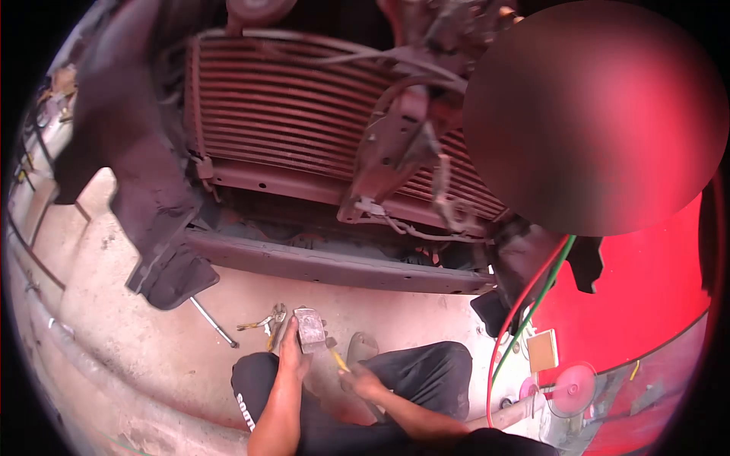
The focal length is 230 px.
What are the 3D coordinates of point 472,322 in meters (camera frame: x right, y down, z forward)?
(0.632, 0.483, 1.159)

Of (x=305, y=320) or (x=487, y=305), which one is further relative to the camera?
(x=487, y=305)

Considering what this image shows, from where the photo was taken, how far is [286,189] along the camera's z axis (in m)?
0.39

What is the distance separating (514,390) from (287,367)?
140.6cm

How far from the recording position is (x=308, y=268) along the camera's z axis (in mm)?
456

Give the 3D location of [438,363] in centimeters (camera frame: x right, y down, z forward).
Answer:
(20.3, 33.4, 52.7)

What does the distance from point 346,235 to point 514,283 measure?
0.50 m

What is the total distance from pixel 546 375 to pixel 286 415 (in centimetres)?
168.5

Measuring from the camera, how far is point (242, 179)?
364mm

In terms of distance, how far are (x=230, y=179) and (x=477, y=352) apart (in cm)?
132.9

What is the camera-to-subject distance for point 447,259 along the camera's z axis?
0.69 metres

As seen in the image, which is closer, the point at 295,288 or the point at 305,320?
the point at 305,320

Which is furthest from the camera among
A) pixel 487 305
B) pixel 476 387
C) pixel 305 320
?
pixel 476 387

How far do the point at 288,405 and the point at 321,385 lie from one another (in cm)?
46.4

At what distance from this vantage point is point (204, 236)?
1.214 ft

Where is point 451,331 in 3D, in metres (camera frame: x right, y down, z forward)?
(0.472, 0.497, 1.097)

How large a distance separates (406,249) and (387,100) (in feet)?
1.96

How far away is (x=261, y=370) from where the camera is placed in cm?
40.9

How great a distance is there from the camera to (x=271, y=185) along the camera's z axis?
1.254ft

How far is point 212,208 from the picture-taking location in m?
0.49

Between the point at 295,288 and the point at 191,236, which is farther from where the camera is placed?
the point at 295,288

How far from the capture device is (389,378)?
59.4 centimetres

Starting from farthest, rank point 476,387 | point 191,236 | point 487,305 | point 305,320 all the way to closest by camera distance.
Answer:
point 476,387 → point 487,305 → point 305,320 → point 191,236
